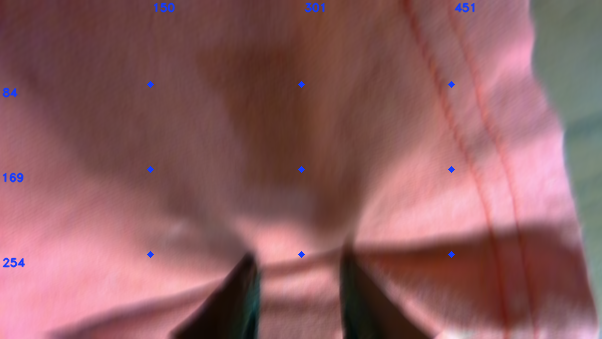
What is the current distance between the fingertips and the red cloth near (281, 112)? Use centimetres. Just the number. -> 5.4
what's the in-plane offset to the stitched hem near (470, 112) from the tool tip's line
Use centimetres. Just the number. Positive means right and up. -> (+4.1, +5.3)
